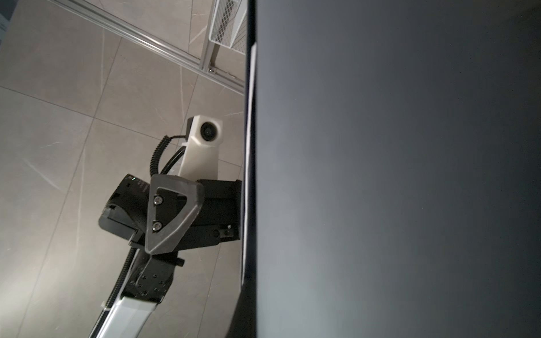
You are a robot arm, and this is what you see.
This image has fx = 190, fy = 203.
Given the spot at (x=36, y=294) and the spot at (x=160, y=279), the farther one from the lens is the spot at (x=36, y=294).
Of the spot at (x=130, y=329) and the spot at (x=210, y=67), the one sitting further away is the spot at (x=210, y=67).
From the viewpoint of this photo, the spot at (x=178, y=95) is sixty-six centimetres away.
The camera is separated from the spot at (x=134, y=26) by fifty-nine centimetres.
